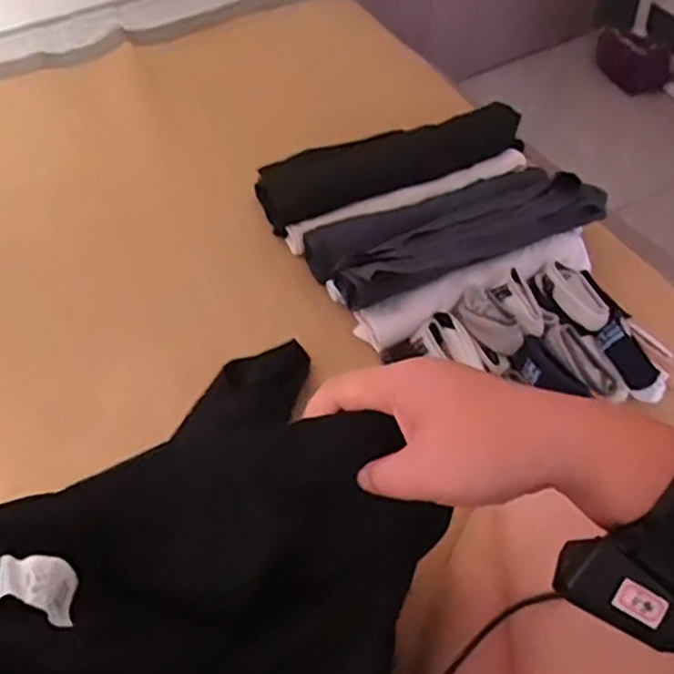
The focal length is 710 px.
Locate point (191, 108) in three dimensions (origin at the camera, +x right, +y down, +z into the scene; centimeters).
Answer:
(-20.6, -32.3, 100.0)

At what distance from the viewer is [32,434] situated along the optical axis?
0.781m

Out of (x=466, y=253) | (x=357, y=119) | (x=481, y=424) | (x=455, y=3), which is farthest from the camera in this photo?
(x=455, y=3)

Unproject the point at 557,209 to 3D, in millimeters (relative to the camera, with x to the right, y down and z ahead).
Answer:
(251, -145, 803)

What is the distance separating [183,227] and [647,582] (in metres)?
0.706

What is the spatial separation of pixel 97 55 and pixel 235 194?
36.5 cm

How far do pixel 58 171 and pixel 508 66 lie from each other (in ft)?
3.518

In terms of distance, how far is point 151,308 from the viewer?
0.867m

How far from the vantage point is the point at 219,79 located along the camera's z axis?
103.6 cm

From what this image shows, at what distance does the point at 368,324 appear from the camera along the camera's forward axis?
793 millimetres

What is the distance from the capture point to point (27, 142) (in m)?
0.939

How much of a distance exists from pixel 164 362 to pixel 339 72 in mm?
498

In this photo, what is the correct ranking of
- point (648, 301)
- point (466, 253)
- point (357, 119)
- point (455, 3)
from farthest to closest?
point (455, 3) → point (357, 119) → point (648, 301) → point (466, 253)

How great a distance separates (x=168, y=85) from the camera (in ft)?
3.375

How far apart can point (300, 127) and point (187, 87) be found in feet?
0.642

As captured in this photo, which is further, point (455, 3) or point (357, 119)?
point (455, 3)

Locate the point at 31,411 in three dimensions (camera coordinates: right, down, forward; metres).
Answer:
(-0.344, 0.084, 0.796)

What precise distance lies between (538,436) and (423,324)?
0.438m

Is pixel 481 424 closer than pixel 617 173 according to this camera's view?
Yes

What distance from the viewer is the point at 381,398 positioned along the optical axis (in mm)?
382

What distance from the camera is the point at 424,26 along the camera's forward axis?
1542 millimetres

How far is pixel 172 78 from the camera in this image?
3.400ft

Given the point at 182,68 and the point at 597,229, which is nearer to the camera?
the point at 597,229
